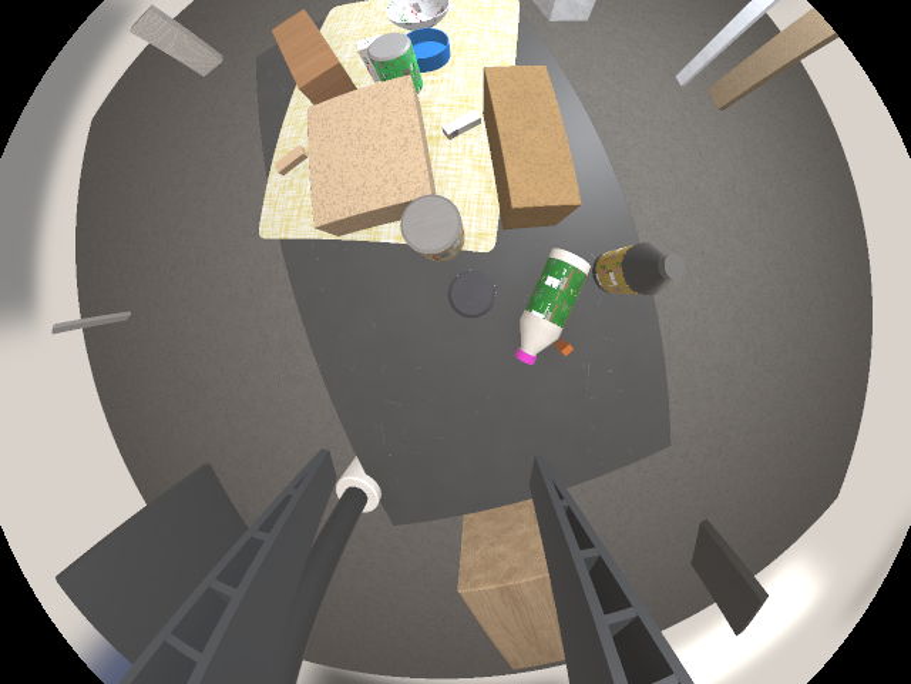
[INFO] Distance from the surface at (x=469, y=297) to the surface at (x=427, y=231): 9.4 centimetres
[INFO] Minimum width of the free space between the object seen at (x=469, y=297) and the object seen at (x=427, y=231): 3.5 centimetres
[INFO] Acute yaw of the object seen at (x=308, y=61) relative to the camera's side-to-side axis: 62°
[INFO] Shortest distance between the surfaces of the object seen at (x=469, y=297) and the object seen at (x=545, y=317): 5.1 centimetres
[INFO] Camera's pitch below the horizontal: 80°
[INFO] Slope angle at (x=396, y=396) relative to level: 0°
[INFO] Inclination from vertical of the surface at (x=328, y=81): 0°
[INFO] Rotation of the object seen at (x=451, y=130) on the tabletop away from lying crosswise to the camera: 33°
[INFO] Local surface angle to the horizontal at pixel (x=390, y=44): 0°
